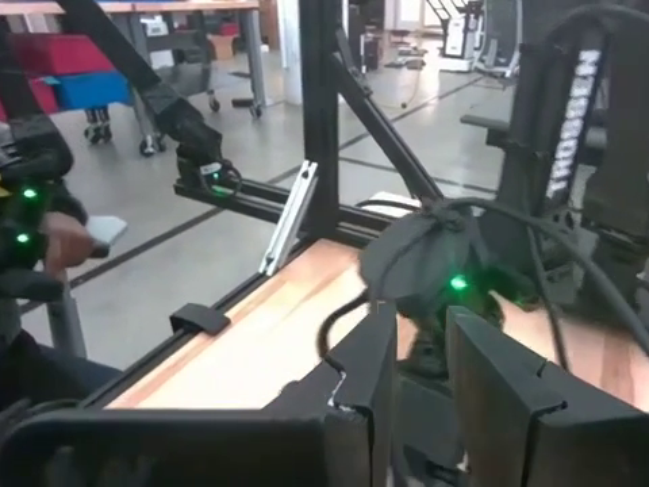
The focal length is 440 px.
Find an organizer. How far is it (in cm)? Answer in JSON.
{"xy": [91, 89], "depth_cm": 265.2}
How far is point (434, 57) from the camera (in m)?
5.033
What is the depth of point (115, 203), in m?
2.535
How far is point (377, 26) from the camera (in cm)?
494.4
